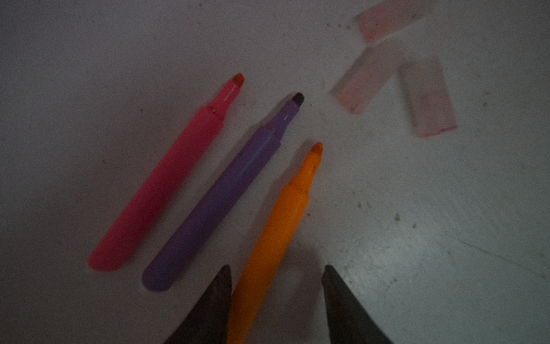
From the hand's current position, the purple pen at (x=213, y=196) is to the left.
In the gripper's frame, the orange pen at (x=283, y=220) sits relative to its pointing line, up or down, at 0.025 m up.
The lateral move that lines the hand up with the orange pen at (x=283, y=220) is 0.004 m right.
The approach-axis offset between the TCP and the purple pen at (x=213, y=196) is 0.020 m.
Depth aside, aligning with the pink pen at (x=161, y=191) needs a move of 0.059 m left and 0.033 m up.
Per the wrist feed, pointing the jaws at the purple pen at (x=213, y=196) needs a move up.
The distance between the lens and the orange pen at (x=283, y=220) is 0.093 m.
